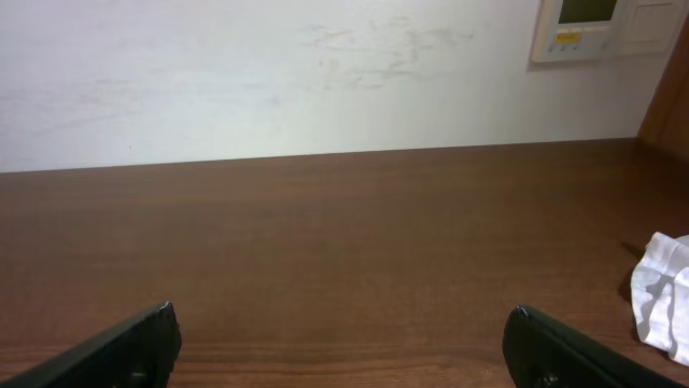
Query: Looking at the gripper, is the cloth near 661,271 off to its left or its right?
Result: It's right for the cloth near 661,271.
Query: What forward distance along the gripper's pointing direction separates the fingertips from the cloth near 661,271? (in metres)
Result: That'd be 0.205 m.
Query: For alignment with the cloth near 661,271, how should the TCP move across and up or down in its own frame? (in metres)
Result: You'd move 0.309 m right and 0.138 m down.
